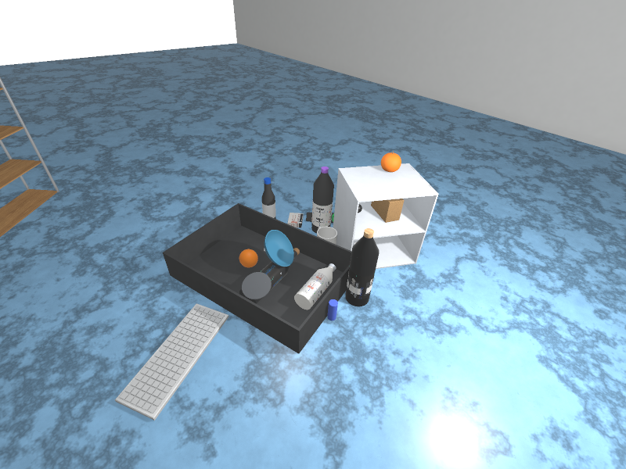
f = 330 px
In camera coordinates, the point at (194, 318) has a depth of 109.4 cm.
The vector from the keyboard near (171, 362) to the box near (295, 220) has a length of 79.2 cm.
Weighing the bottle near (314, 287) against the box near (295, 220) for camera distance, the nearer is the bottle.
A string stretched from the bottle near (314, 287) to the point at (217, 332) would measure 35.6 cm.
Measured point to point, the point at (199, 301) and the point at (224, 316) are 13.0 cm apart.
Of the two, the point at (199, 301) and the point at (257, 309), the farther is the point at (199, 301).
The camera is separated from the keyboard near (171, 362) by 97.1 cm.
